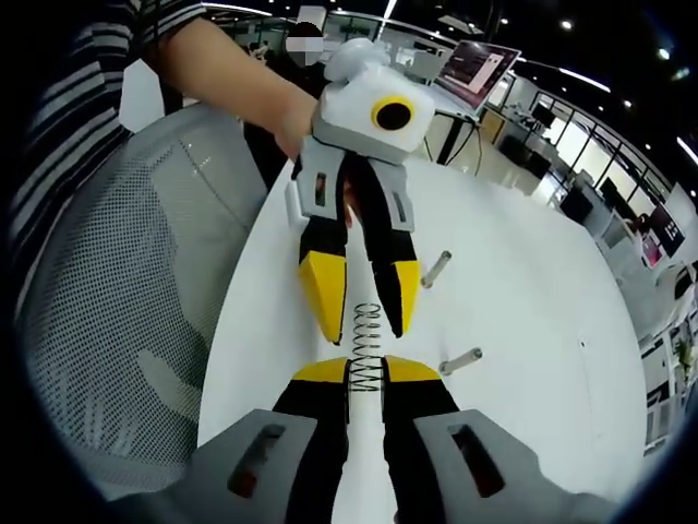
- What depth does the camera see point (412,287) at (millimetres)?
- 140 mm
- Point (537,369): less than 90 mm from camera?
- no
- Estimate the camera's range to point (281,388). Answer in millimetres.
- 173 mm
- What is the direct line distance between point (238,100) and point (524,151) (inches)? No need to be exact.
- 209 in
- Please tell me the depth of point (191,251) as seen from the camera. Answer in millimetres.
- 206 mm
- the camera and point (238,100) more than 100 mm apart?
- yes
